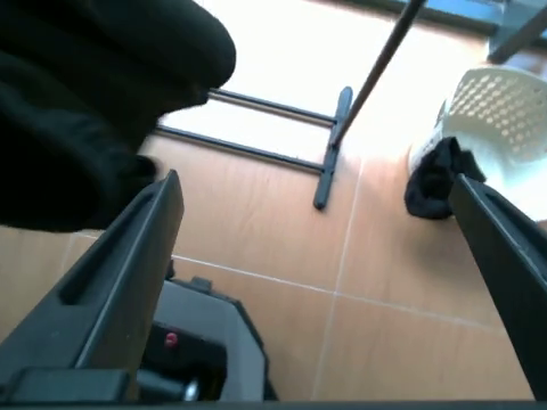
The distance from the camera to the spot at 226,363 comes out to 35 inches.
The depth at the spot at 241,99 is 47 inches.
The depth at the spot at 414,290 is 45 inches.
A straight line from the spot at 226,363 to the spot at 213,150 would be 25 inches long.
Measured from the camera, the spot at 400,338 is 44 inches away.
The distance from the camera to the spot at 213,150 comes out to 46 inches.
